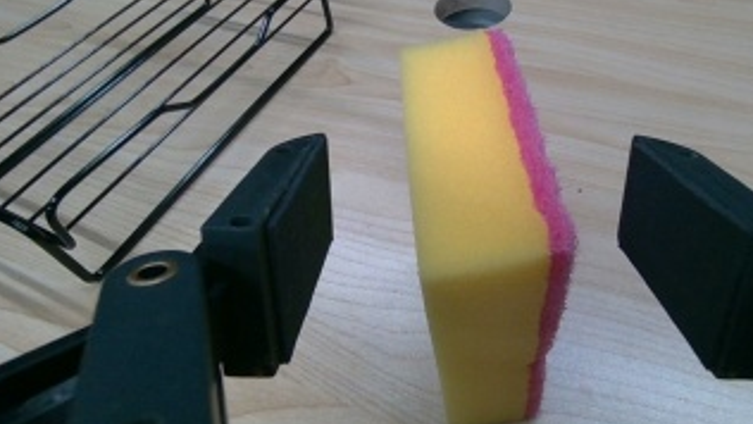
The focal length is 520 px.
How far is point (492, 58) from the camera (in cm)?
13.0
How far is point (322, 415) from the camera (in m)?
0.180
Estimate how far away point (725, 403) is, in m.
0.172
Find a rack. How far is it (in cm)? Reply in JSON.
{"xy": [177, 55], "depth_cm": 33.3}
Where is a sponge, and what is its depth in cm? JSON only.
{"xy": [489, 217], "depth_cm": 9.9}
